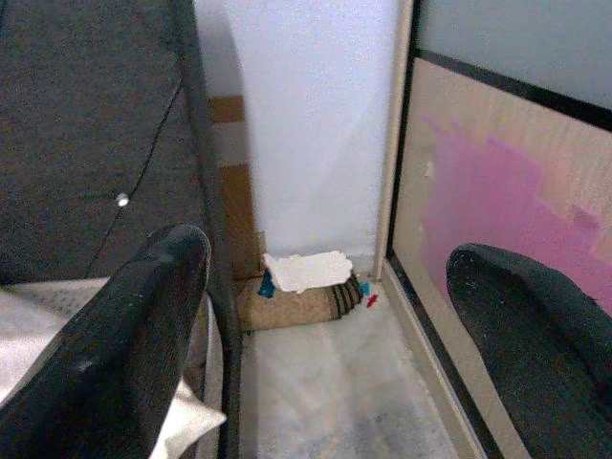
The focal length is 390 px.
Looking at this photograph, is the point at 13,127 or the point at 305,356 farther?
the point at 305,356

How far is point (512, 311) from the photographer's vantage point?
7.6 cm

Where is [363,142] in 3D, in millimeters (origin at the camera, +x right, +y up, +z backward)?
(155, 248, -1108)

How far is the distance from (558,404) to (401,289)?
108.0cm

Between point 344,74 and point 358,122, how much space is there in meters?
0.136

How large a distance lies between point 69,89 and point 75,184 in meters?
0.153

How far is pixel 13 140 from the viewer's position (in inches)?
23.16

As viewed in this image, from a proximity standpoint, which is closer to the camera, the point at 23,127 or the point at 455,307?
the point at 455,307

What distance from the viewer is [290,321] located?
1.118m

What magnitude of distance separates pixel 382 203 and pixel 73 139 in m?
0.838

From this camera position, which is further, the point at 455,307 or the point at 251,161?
the point at 251,161

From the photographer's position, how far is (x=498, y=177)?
0.624m

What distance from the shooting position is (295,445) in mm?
837

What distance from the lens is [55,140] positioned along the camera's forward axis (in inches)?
23.42

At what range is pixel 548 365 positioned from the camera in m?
0.066

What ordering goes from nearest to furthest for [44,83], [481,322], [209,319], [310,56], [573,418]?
[573,418] < [481,322] < [44,83] < [209,319] < [310,56]

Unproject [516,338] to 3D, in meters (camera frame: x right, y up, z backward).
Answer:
(0.040, -0.021, -0.075)

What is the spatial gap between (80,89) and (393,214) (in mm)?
862

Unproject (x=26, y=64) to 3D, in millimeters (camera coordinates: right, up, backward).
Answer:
(-394, 229, -540)

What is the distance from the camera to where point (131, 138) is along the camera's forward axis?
60.8cm

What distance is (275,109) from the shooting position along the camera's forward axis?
1.027m

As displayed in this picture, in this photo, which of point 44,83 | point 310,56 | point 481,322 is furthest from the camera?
point 310,56

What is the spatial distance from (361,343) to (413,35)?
0.803 m
